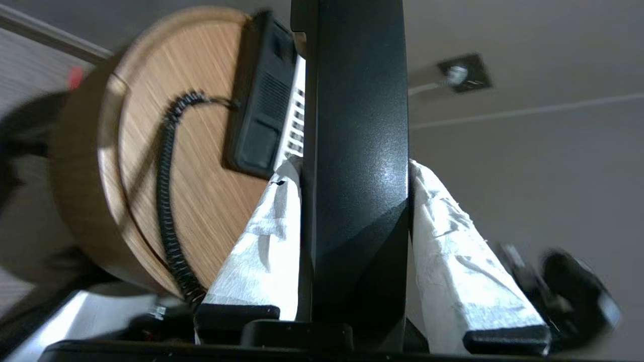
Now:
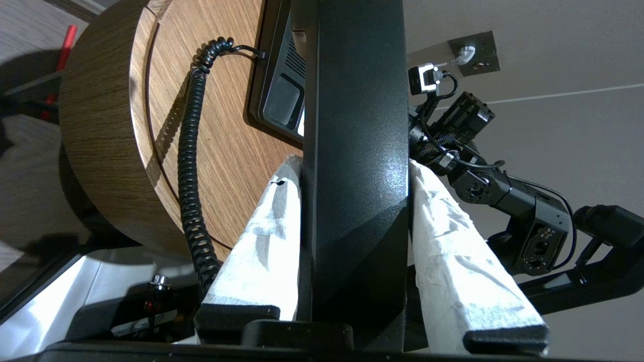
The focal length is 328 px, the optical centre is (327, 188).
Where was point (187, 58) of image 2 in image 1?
[158, 114]
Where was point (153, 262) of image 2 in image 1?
[149, 293]
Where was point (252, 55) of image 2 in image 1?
[227, 103]
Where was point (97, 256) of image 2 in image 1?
[95, 290]
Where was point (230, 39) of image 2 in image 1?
[202, 90]
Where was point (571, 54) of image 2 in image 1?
[562, 69]
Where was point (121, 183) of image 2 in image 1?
[101, 237]
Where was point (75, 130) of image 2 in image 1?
[60, 187]
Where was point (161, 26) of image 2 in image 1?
[133, 91]
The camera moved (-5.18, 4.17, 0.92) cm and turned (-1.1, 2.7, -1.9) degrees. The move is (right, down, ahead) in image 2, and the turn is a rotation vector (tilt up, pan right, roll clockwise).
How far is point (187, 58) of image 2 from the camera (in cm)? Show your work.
Match in image 1: (158, 114)
Lens distortion: small
Without the rotation = (158, 114) rotated by (1.1, -2.7, 1.9) degrees = (140, 99)
Parallax in x = 140 - 187 = -47 px
Pixels from centre = 140 - 327 = -187 px
Depth = (focal length * move right - pixels from centre * move ahead) / parallax = (328 * (-5.18) - (-187) * 0.92) / (-47) = (-1699.04 - (-172.04)) / (-47) = -1527 / (-47) = 32.5 cm
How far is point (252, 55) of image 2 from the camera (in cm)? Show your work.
Match in image 1: (227, 103)
Lens distortion: small
Without the rotation = (227, 103) rotated by (1.1, -2.7, 1.9) degrees = (212, 91)
Parallax in x = 212 - 252 = -40 px
Pixels from centre = 212 - 327 = -115 px
Depth = (focal length * move right - pixels from centre * move ahead) / parallax = (328 * (-5.18) - (-115) * 0.92) / (-40) = (-1699.04 - (-105.8)) / (-40) = -1593.24 / (-40) = 39.8 cm
